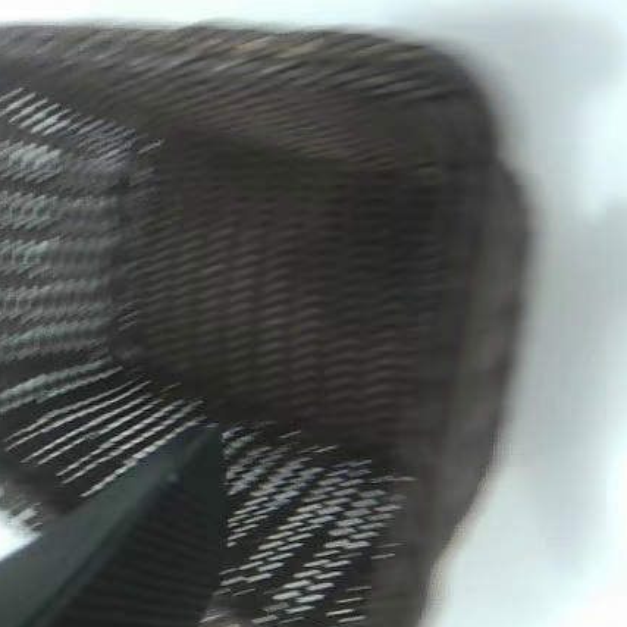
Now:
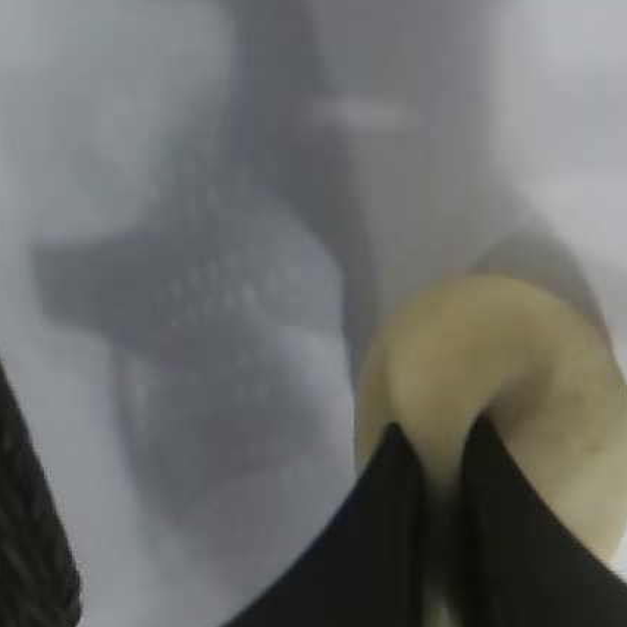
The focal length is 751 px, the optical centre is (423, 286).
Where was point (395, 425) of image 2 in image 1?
on the gripper
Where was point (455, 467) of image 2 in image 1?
on the gripper
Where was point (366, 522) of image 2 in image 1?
on the gripper
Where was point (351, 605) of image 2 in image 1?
on the gripper
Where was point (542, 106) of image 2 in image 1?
out of view
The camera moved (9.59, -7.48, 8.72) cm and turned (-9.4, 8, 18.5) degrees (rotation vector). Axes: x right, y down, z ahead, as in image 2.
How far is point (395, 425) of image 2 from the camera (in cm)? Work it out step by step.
In image 1: it moves with the camera, so can't triangulate
Estimated depth ≈ 11.5 cm
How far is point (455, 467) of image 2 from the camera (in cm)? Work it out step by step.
In image 1: it moves with the camera, so can't triangulate
Estimated depth ≈ 10.6 cm
